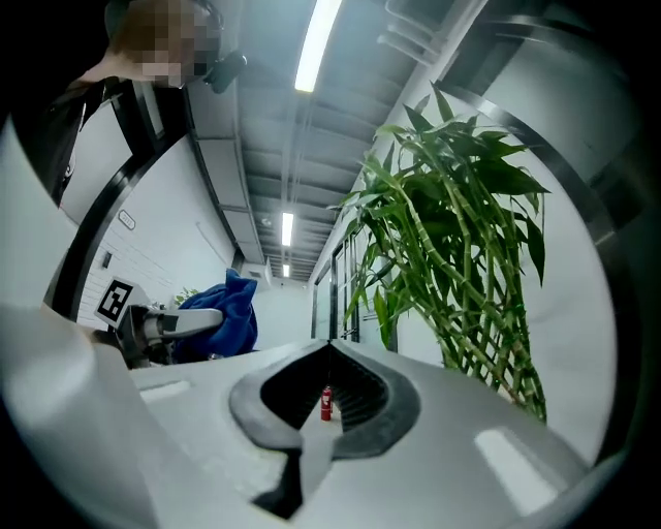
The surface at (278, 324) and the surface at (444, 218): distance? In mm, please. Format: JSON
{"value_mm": 5184}
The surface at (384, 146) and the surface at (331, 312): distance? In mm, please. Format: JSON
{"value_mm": 2552}
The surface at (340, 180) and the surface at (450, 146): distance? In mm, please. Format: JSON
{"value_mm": 2429}
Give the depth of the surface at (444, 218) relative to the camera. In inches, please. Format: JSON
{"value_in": 14.3}
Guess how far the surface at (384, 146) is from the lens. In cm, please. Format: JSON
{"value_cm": 148.7}
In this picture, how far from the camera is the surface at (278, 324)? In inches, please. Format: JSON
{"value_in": 183.4}
